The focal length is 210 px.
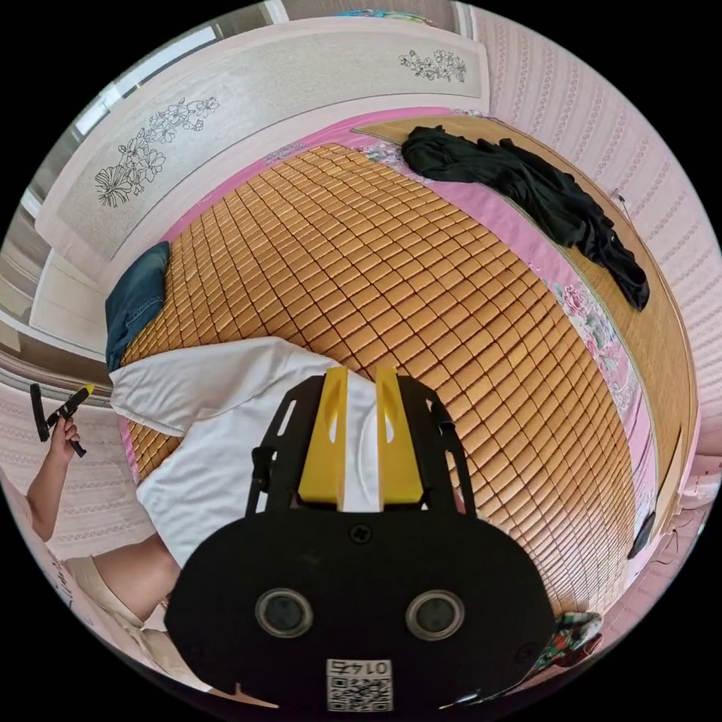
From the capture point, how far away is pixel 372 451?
10.06 inches

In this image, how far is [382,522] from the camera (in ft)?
0.151

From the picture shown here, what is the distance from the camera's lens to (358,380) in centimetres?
27.2

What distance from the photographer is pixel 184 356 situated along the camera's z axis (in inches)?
12.01

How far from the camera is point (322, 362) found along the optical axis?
278 millimetres

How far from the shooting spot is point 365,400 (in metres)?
0.267

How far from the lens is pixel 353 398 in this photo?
0.881 feet
